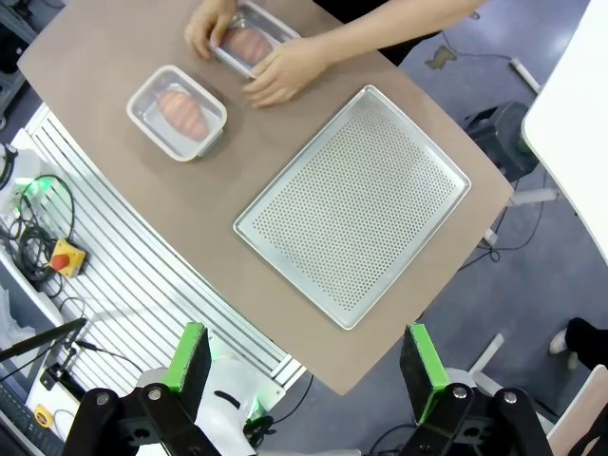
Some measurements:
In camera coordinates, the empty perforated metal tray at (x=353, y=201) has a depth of 26 inches.
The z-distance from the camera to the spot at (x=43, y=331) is 27 inches.
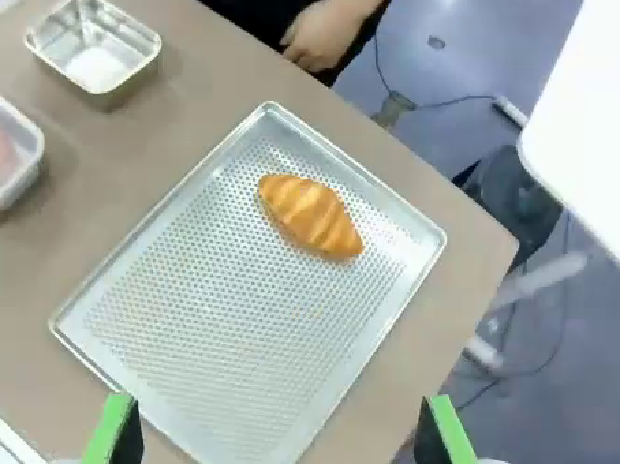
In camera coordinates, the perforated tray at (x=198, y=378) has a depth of 20 inches.
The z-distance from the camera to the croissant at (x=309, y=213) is 22 inches.
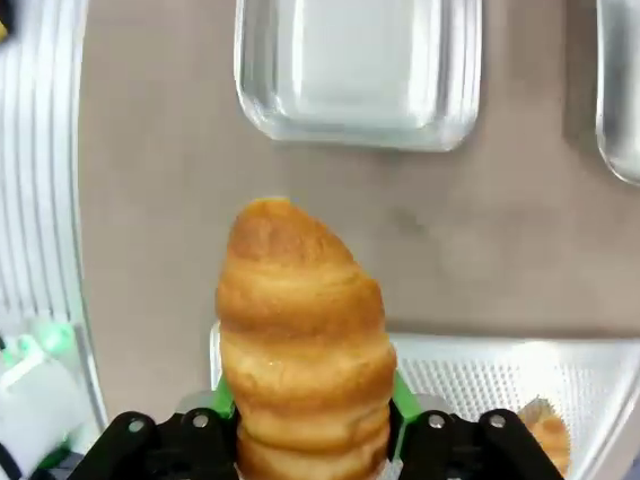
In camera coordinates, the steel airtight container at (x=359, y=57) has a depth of 10 inches.
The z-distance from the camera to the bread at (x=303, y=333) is 4 inches.
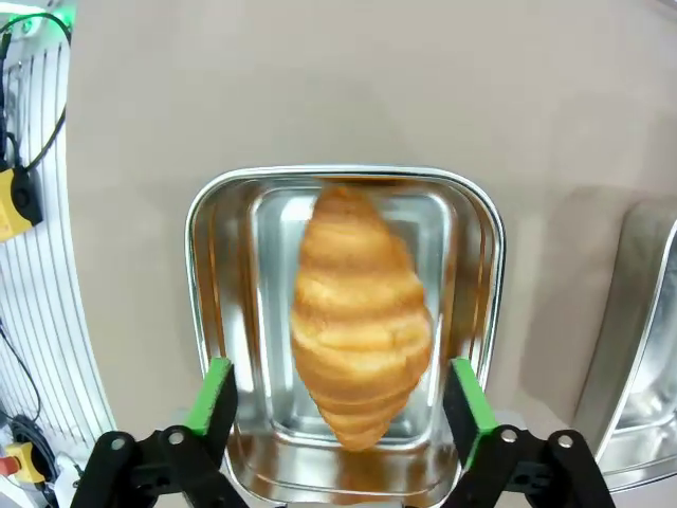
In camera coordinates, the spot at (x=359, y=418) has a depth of 7 inches.
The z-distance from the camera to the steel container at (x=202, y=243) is 6 inches.
